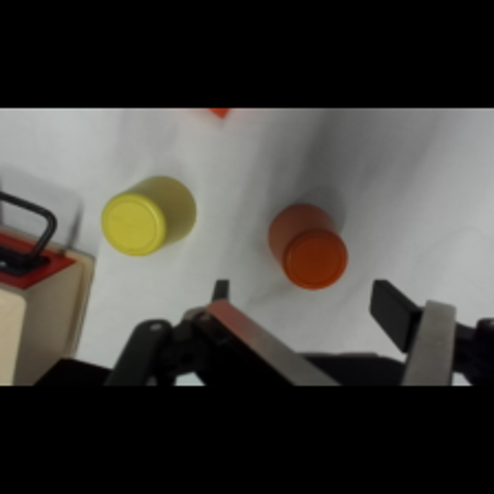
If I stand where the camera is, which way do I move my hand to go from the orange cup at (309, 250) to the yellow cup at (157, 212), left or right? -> Left.
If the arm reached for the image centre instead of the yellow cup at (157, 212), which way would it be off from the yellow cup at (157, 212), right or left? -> Right.
